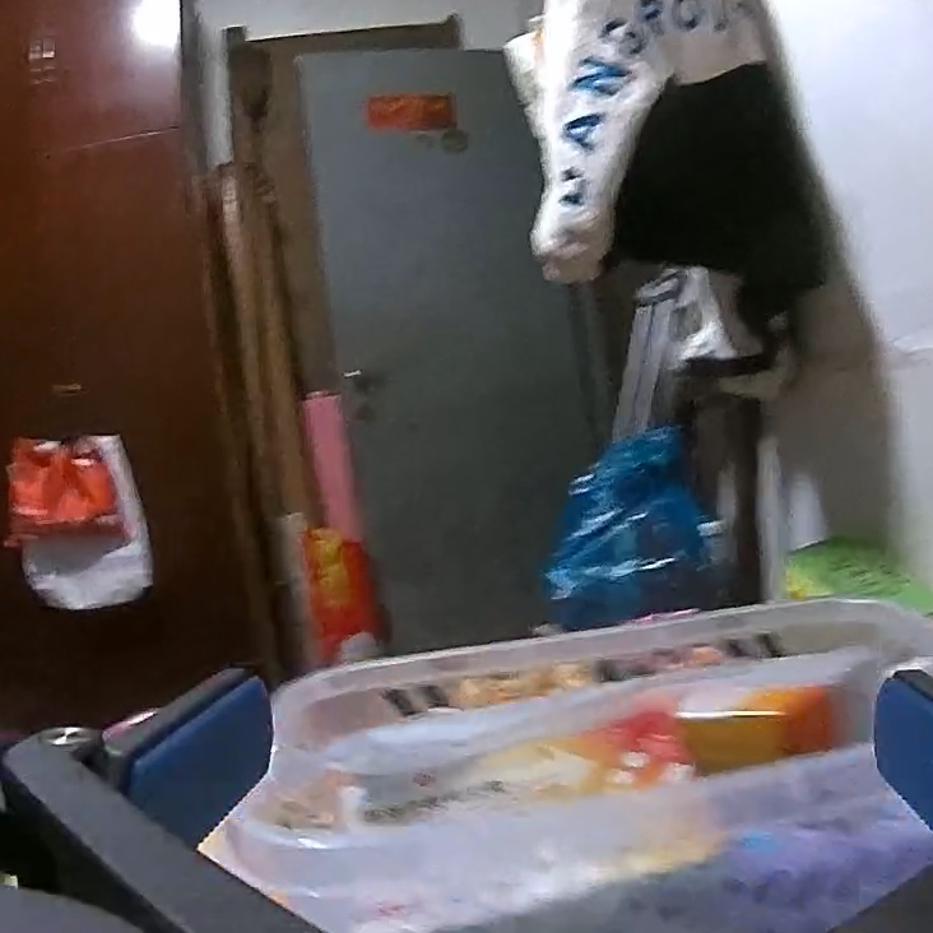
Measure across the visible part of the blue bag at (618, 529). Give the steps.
Actual size: about 28.8 cm
Endpoints: (559, 541), (704, 512)
Size in pixels = sqrt((704 - 559)^2 + (541 - 512)^2) = 148 px
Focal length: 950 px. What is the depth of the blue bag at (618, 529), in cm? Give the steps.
Distance = focal length * actual size / size in pixels = 950 * 28.8 / 148 = 184.9 cm
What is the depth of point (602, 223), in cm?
133.8
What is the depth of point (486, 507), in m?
2.899
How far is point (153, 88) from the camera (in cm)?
224.4
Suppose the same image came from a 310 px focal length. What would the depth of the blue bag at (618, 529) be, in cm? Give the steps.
Distance = focal length * actual size / size in pixels = 310 * 28.8 / 148 = 60.3 cm
